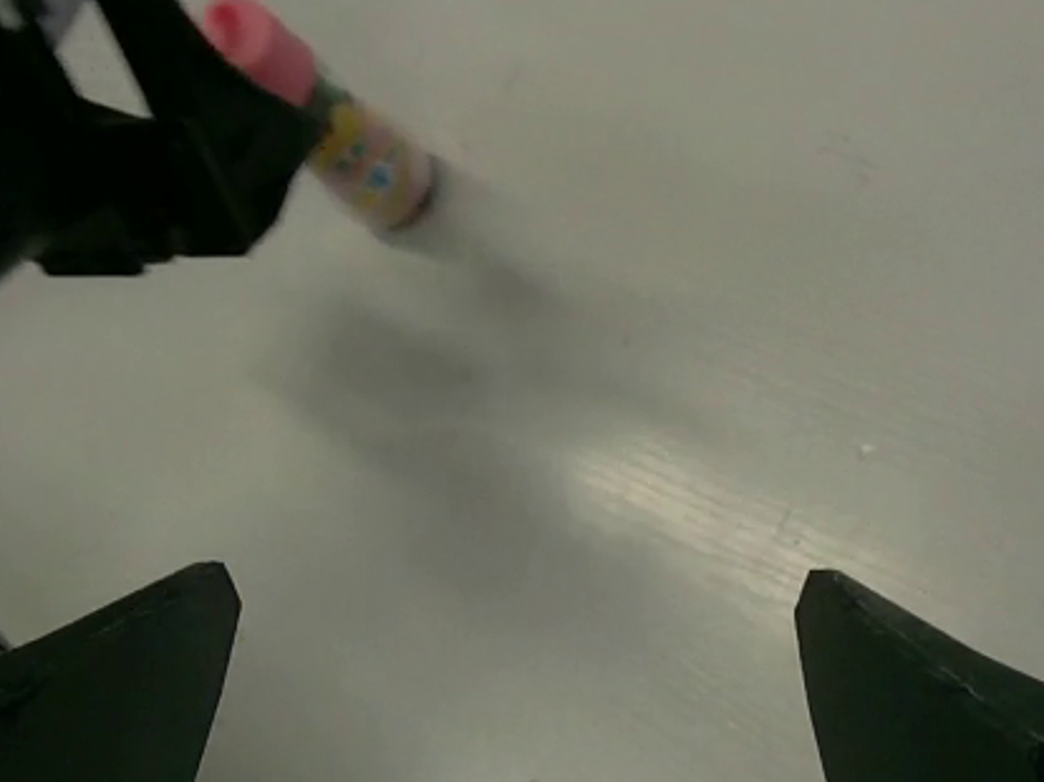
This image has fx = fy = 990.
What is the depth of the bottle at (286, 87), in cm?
42.8
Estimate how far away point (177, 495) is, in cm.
50.0
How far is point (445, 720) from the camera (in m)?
0.400
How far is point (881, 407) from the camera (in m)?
0.356
